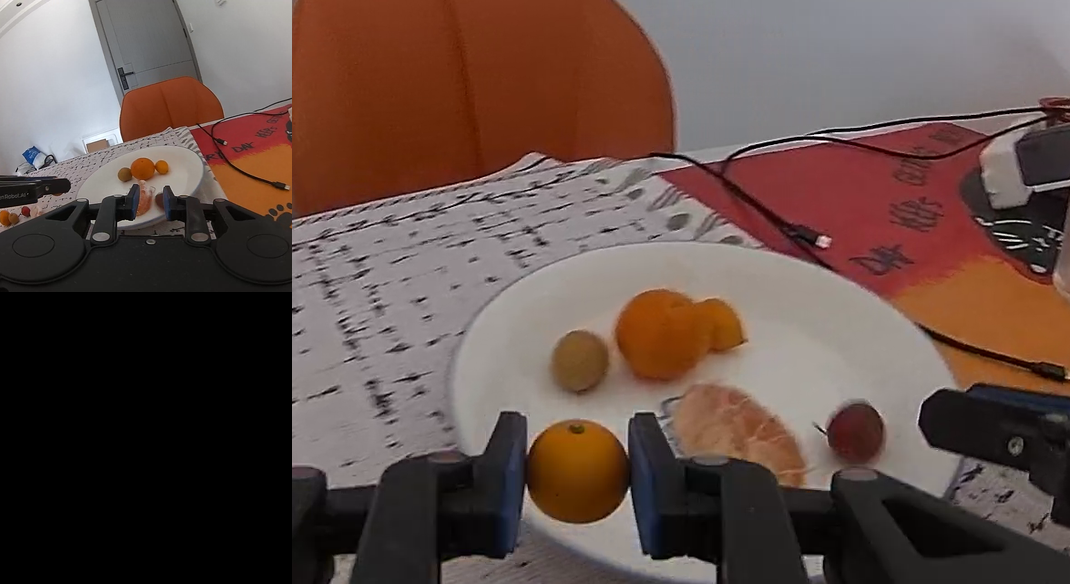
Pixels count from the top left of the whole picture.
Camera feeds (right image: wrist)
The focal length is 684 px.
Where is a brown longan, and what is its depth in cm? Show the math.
Pixel: (580, 360)
Edges: (570, 393), (591, 331)
Apparent size = sqrt((591 - 570)^2 + (393 - 331)^2) = 65 px
Actual size: about 2.8 cm
Depth = focal length * actual size / apparent size = 684 * 2.8 / 65 = 29.5 cm
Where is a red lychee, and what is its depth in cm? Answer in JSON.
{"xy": [855, 431], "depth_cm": 24.4}
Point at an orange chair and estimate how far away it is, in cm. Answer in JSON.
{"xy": [471, 70], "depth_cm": 76.2}
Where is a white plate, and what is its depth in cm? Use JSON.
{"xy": [862, 326], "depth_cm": 30.2}
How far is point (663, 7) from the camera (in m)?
1.23
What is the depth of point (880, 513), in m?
0.08
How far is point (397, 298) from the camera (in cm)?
36.1
